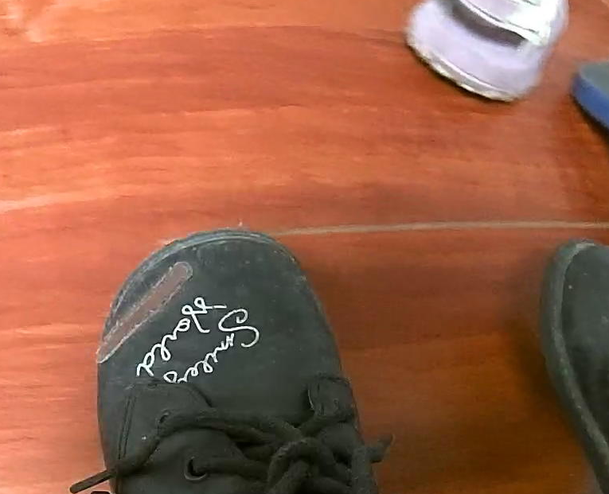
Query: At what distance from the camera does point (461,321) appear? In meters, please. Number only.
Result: 0.257
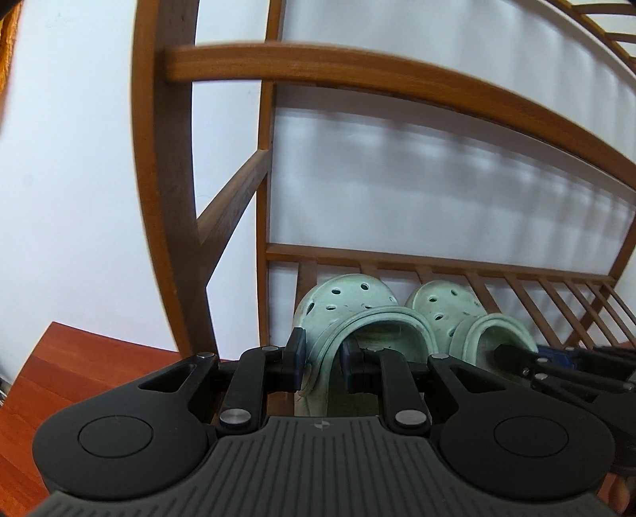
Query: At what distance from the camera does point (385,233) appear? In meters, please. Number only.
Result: 0.371
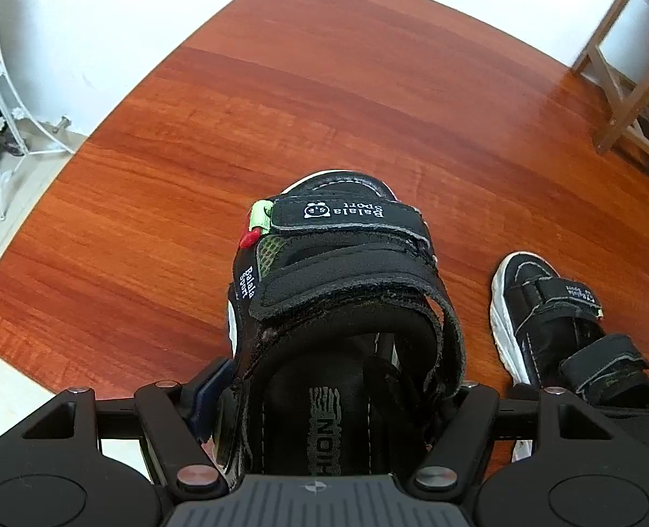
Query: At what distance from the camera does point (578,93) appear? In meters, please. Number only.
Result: 0.522
